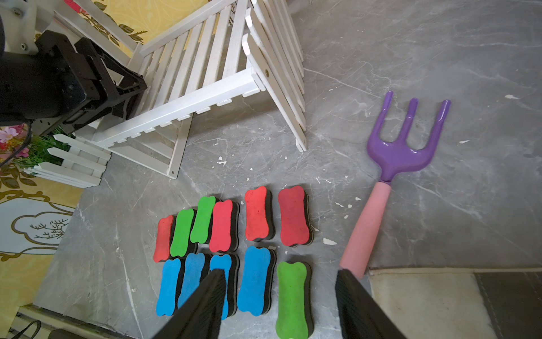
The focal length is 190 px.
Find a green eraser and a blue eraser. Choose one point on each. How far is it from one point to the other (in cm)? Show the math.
Green eraser: pixel (294, 326), depth ~ 20.0 cm
Blue eraser: pixel (172, 265), depth ~ 30.0 cm
Gap in the image plane ~ 18.4 cm
Depth gap = 30.0 - 20.0 = 10.0 cm
Total distance = sqrt(gap in the image plane**2 + depth gap**2) = sqrt(18.4**2 + 10.0**2) = 20.9 cm
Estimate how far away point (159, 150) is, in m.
0.375
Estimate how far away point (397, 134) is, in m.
0.251
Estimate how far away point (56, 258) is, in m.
0.468
